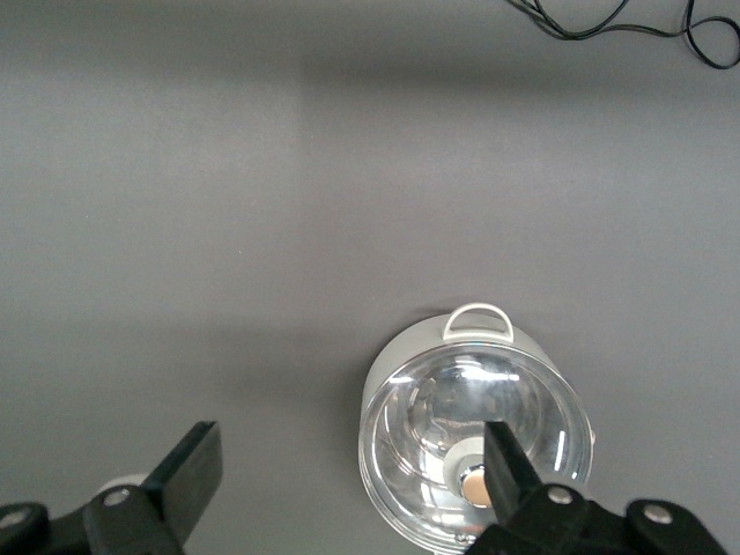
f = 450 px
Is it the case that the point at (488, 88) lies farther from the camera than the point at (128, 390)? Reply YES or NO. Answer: NO.
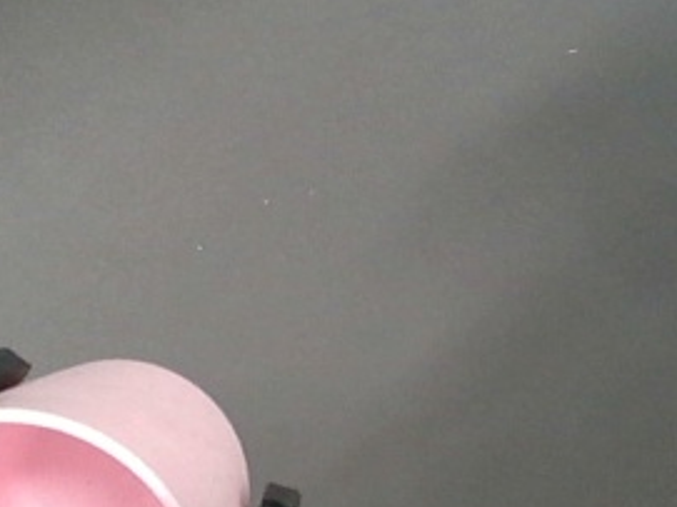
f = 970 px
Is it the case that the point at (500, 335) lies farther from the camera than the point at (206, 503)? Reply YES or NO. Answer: YES.
